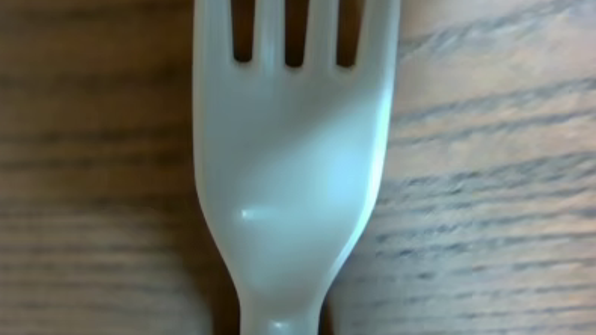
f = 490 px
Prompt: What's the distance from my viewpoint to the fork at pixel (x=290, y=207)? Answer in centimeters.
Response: 7.0 cm

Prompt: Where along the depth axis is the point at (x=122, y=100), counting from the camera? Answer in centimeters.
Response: 6.7 cm

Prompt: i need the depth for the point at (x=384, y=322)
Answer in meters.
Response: 0.088 m

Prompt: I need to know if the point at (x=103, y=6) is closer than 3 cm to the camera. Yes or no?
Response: no

